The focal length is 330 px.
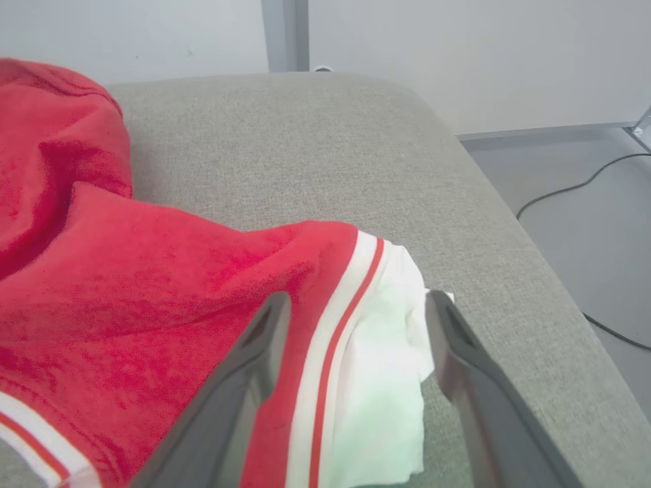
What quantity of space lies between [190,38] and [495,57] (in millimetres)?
523

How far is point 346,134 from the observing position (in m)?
0.28

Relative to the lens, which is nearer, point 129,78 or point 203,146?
point 203,146

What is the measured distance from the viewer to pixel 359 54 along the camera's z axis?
1.713 feet

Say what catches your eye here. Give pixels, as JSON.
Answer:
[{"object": "grey floor", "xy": [628, 271]}]

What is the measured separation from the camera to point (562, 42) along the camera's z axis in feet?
2.00

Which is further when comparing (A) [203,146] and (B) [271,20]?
(B) [271,20]

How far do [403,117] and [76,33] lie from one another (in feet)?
1.24

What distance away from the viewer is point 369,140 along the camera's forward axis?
278mm

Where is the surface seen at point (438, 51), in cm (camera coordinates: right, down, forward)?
(19.3, -33.0, 55.3)

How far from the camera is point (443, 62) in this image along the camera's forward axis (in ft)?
1.88

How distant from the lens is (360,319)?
0.14m

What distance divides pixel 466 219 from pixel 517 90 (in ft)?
2.02

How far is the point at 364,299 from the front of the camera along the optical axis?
0.14 meters

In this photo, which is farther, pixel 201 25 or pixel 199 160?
pixel 201 25

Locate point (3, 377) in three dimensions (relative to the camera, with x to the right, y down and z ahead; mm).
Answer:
(-127, 53, 135)

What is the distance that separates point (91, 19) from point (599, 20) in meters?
0.85

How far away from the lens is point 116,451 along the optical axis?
0.425 feet
